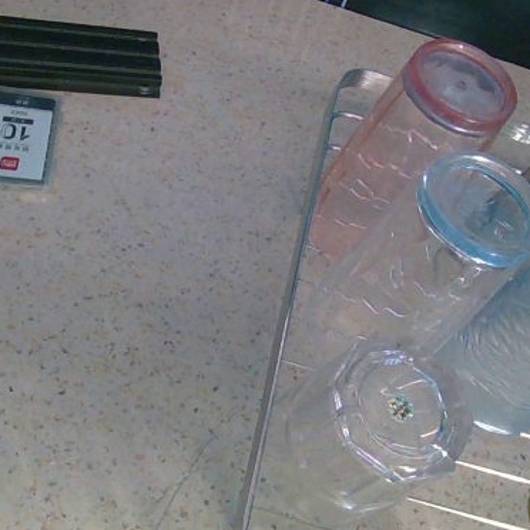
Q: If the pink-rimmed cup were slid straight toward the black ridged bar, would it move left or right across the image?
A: left
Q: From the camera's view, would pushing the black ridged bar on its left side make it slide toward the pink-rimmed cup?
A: yes
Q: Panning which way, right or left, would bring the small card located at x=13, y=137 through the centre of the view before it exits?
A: left
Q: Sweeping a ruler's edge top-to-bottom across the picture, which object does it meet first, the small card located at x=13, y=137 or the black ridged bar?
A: the black ridged bar
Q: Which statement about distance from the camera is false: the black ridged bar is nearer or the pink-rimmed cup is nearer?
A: the black ridged bar is nearer
